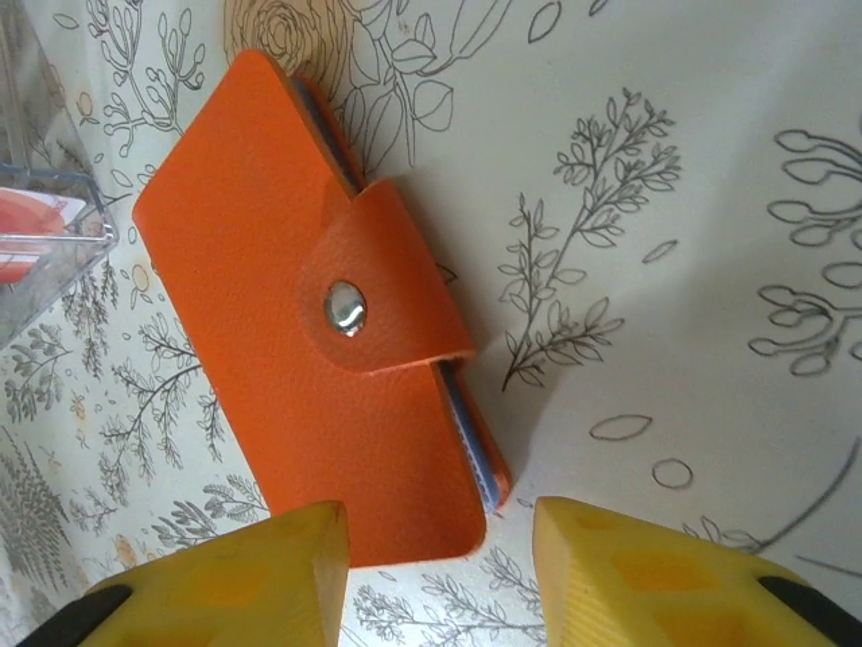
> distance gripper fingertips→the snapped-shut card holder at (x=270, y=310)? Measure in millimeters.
56 mm
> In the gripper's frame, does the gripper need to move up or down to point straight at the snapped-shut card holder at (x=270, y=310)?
up
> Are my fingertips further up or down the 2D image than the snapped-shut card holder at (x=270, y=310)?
down
